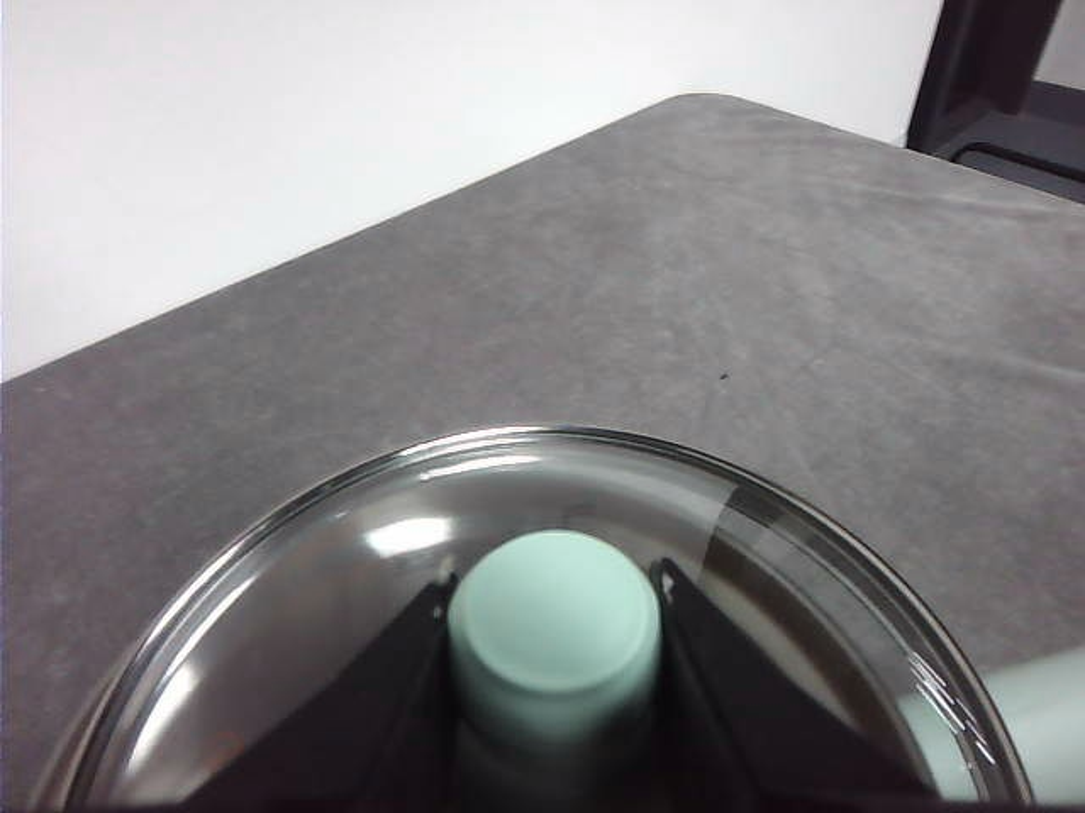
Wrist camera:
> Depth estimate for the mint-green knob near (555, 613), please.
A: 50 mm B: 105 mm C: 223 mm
B: 105 mm
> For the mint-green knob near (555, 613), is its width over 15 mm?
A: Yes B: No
A: Yes
